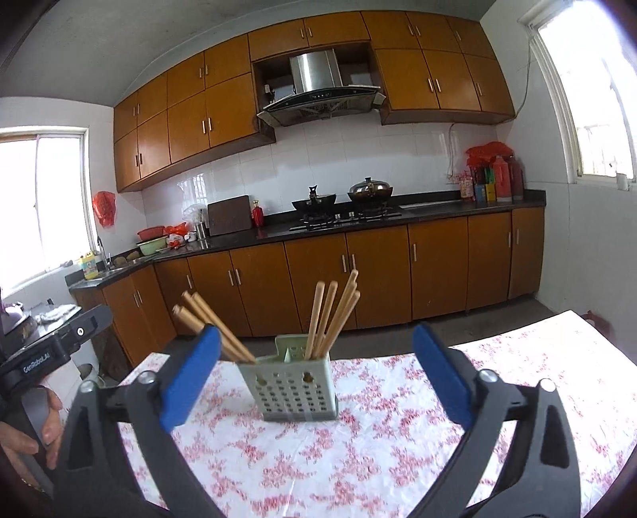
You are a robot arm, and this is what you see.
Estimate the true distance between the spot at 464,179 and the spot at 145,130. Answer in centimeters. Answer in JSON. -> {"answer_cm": 279}
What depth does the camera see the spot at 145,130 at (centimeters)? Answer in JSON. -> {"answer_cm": 157}
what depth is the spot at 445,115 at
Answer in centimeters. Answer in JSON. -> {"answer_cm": 144}
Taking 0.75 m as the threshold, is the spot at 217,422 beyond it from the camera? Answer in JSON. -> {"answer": false}
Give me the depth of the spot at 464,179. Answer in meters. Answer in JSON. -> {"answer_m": 1.67}
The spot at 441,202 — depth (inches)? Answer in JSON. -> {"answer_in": 71}
